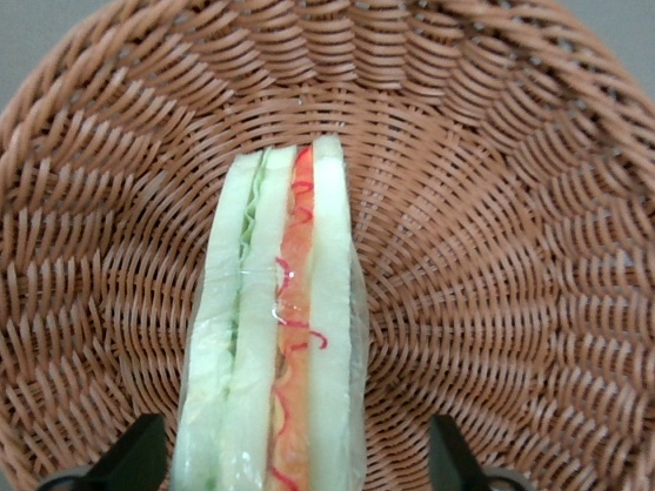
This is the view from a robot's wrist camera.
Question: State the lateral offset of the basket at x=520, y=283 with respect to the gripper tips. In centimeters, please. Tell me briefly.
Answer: Just about 10 cm to the right.

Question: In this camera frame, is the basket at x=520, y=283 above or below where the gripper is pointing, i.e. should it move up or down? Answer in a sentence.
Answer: That's a move up.

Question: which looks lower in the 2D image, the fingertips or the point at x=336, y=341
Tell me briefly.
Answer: In the 2D image, the fingertips appear lower than the point at x=336, y=341.

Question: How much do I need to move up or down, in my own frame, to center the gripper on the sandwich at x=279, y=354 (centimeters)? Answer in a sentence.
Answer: Nudge it 3 cm up.

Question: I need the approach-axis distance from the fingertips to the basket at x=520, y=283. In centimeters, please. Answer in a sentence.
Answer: That'd be 5 cm.

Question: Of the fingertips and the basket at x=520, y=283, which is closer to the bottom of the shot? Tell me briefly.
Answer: The fingertips are nearer the bottom of the shot than the basket at x=520, y=283.

